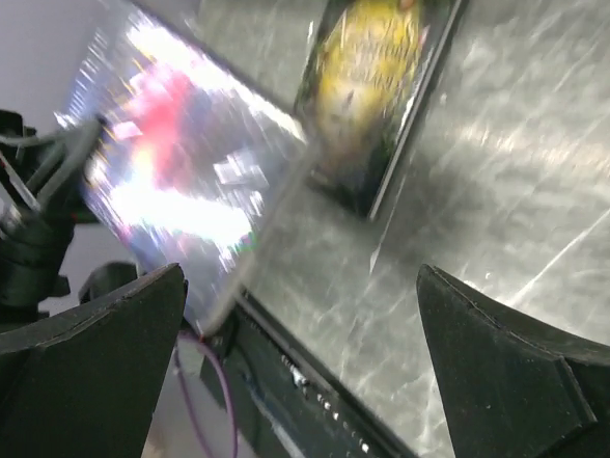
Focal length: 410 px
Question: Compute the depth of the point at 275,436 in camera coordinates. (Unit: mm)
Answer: 422 millimetres

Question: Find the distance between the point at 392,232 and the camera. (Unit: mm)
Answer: 335 millimetres

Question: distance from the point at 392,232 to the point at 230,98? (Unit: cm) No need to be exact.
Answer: 17 centimetres

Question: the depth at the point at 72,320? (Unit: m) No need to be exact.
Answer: 0.09 metres

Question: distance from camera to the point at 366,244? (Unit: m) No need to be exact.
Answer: 0.35 metres

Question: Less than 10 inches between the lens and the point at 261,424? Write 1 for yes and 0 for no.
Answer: 0

